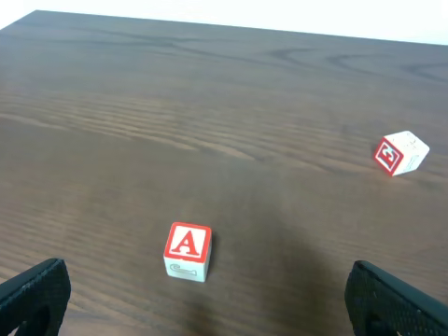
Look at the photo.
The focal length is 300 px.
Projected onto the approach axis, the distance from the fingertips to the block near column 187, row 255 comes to 9.4 centimeters.
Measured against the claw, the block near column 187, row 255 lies left.
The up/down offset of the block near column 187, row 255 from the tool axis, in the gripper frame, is 7.6 centimeters down.
